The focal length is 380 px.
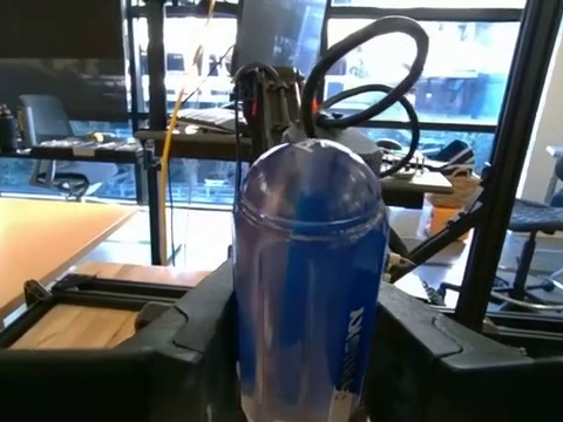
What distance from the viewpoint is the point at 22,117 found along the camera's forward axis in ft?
6.48

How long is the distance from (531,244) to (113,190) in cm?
291.1

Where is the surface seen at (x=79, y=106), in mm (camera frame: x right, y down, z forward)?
(-1796, -932, 3217)

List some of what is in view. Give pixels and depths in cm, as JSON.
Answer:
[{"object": "plastic bottle", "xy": [313, 258], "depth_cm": 6.8}]

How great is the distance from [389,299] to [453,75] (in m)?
3.80

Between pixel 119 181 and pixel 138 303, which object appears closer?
pixel 138 303

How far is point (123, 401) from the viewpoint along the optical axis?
0.115 feet

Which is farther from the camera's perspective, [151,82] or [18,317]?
[151,82]

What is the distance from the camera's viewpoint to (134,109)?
324.3cm

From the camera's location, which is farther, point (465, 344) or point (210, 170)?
point (210, 170)

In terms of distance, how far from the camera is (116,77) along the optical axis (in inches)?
124.59

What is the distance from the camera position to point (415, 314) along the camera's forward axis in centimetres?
7.4

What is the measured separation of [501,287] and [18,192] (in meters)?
3.55

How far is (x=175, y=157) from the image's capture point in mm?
990

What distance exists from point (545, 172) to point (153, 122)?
112.38 inches

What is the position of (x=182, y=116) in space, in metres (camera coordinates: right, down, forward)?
(-0.269, -0.255, 1.008)

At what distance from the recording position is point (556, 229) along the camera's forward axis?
1.80m

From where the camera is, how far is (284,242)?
0.225 feet
